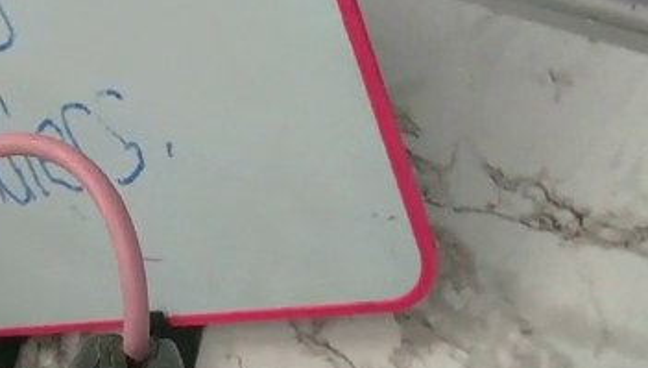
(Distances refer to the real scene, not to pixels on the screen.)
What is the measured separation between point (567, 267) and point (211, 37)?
0.568ft

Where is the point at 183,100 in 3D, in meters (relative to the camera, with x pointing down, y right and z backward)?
(-0.036, -0.062, -0.350)

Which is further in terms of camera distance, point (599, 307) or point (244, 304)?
point (244, 304)

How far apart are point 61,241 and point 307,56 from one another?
18.9cm

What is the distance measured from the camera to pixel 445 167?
0.400 m

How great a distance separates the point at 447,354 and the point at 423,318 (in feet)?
0.066

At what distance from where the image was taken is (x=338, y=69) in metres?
0.313

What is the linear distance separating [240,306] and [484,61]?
16.8 cm

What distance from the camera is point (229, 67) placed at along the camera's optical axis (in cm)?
33.3

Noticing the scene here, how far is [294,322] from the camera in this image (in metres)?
0.405

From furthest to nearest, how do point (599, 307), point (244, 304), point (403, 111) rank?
point (403, 111)
point (244, 304)
point (599, 307)

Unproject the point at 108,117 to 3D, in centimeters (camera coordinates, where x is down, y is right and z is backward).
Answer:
(-3.2, -10.2, -37.2)

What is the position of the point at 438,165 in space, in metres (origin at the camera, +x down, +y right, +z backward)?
(-0.008, 0.052, -0.404)

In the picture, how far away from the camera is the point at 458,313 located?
364mm

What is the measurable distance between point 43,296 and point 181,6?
0.690 feet

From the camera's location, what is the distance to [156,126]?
1.186 feet

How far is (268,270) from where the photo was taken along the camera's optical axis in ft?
1.201

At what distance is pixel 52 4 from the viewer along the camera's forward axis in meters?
0.360

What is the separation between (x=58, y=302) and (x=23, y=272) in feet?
0.094

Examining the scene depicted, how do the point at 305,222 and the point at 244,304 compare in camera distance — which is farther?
the point at 244,304

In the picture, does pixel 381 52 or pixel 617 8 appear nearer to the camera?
pixel 617 8

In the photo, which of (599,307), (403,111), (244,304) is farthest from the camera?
(403,111)

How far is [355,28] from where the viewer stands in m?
0.304
